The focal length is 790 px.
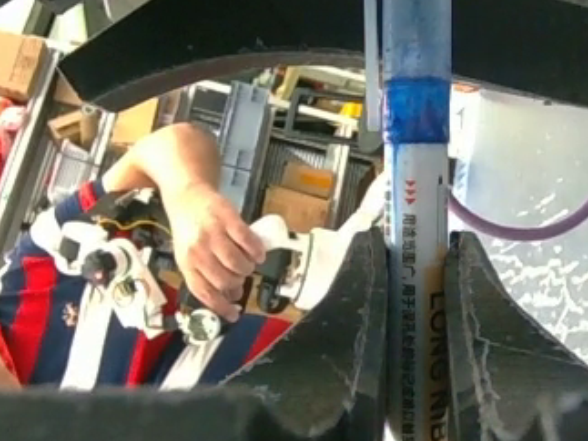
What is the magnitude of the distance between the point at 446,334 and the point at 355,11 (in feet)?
0.250

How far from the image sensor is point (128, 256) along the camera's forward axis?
88.6cm

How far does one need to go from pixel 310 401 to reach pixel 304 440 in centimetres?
3.2

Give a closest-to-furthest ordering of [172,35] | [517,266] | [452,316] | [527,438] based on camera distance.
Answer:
1. [527,438]
2. [452,316]
3. [172,35]
4. [517,266]

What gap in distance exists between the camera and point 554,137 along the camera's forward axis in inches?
21.99

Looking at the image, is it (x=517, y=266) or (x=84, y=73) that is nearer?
(x=84, y=73)

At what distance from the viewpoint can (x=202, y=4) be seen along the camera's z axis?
15.2 centimetres

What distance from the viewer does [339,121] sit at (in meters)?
4.011

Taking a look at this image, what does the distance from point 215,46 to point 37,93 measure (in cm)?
343.0

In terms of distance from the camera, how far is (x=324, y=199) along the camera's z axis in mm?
3794

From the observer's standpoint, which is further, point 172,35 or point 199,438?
point 172,35

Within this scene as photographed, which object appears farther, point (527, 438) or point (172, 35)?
point (172, 35)

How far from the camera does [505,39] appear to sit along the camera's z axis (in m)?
0.145

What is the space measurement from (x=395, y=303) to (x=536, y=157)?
20.35 inches

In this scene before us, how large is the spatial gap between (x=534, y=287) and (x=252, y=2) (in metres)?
0.433

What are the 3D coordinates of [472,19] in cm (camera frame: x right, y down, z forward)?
(3.4, -3.9, 14.5)

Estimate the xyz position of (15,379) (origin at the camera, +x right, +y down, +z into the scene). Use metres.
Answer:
(-0.343, 0.198, 1.087)

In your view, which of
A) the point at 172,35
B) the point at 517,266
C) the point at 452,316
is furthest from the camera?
the point at 517,266

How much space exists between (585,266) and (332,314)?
0.405m

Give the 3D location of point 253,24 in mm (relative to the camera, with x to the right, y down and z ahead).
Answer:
(-7, -37, 150)

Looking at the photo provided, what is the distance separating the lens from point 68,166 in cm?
347.7

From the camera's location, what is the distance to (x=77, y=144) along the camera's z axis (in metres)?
3.469

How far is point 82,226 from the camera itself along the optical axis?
94.7cm
